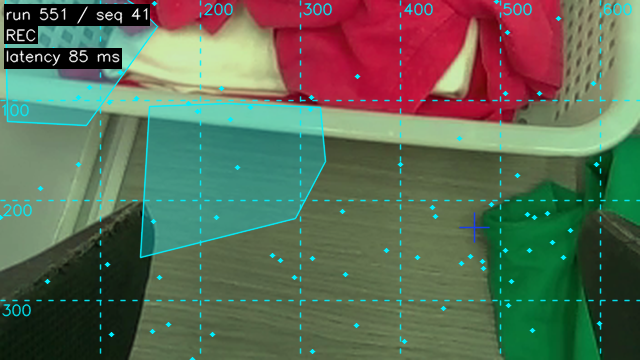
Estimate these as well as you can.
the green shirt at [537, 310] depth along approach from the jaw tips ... 8.4 cm
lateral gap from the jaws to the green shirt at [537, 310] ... right: 8.2 cm
